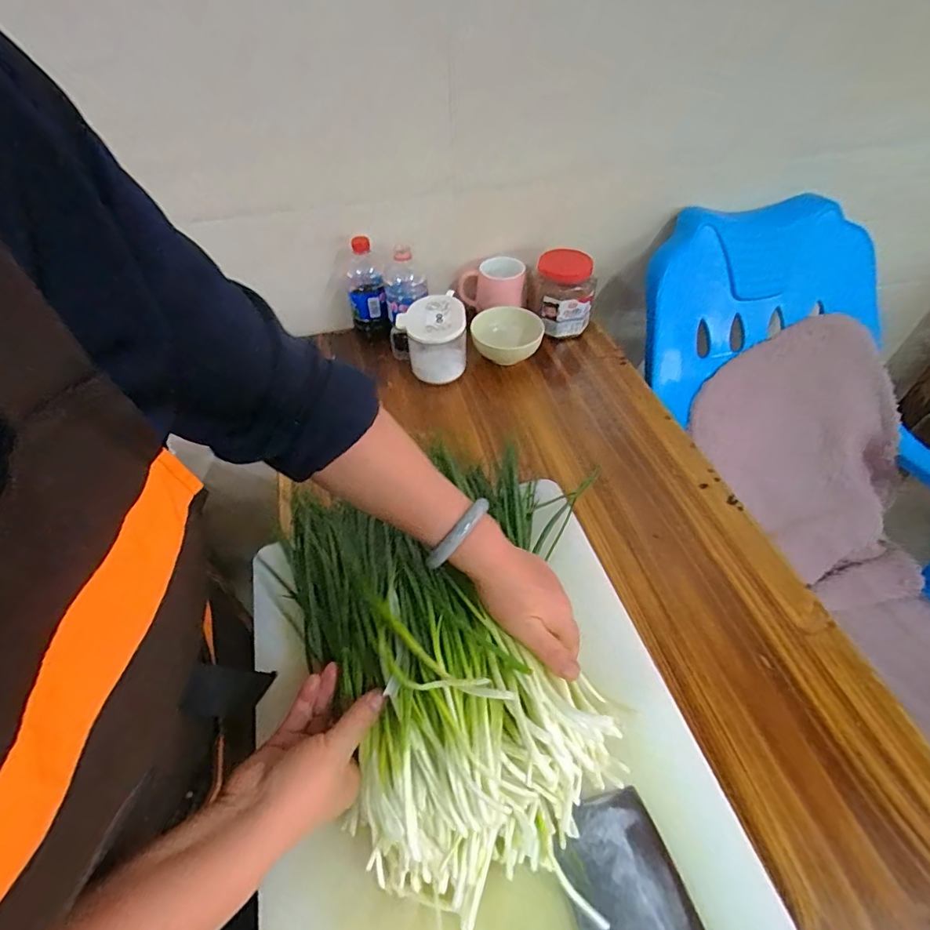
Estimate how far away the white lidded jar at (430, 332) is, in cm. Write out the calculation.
Opposite edges: (435, 294), (435, 385)
Actual size ≈ 14.3 cm
Apparent size = 385 - 294 = 91 px
Focal length ≈ 510 px
Depth = focal length × actual size / apparent size = 510 × 14.3 / 91 = 80.1 cm
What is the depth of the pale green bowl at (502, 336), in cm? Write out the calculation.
Opposite edges: (470, 334), (544, 334)
Actual size ≈ 12.2 cm
Apparent size = 544 - 470 = 74 px
Depth = focal length × actual size / apparent size = 510 × 12.2 / 74 = 84.1 cm
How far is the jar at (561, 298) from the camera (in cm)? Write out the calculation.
Opposite edges: (561, 247), (561, 339)
Actual size ≈ 15.6 cm
Apparent size = 339 - 247 = 92 px
Depth = focal length × actual size / apparent size = 510 × 15.6 / 92 = 86.5 cm
